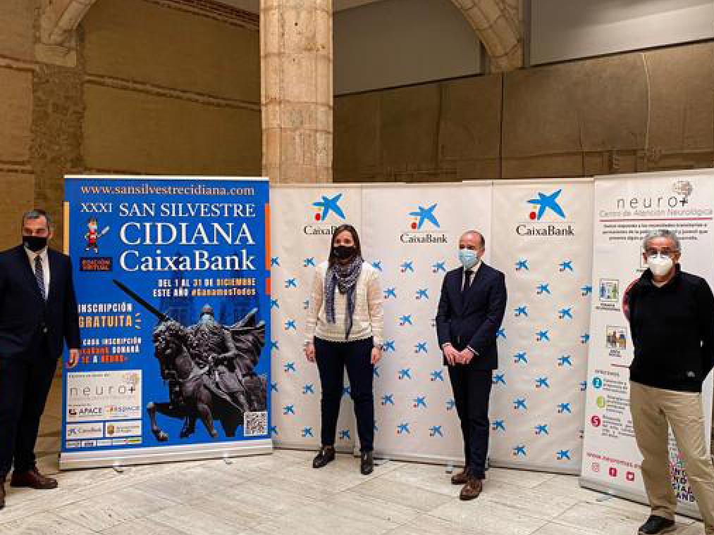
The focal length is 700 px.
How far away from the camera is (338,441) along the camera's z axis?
5.22 metres

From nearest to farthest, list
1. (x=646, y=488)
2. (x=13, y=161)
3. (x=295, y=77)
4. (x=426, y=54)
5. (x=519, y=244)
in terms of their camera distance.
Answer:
(x=646, y=488) < (x=519, y=244) < (x=295, y=77) < (x=13, y=161) < (x=426, y=54)

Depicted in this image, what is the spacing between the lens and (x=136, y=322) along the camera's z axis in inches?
196

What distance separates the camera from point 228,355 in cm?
513

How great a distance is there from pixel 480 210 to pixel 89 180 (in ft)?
8.99

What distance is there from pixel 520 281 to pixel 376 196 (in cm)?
120

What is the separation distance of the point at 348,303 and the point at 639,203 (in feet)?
6.34

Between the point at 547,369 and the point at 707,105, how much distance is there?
5.38 m

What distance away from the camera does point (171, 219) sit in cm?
504

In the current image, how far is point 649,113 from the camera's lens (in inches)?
348

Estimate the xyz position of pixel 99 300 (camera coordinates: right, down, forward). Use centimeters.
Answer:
(-181, 23, 492)

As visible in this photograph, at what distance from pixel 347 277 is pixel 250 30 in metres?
7.69

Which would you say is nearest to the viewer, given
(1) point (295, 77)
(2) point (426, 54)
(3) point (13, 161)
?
(1) point (295, 77)

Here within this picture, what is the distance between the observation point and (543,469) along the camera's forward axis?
4.75 meters

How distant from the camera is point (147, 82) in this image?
9928mm

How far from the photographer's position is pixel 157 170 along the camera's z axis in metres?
10.1

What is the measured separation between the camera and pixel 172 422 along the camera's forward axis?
5021 mm

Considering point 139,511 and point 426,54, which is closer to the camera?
point 139,511

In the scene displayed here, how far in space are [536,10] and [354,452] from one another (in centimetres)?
716

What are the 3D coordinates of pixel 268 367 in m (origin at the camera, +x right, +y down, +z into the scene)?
(-0.66, 0.74, 5.22)

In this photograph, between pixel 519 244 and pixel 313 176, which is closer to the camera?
pixel 519 244

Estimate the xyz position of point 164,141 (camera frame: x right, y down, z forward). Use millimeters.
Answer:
(-2784, -1820, 10144)
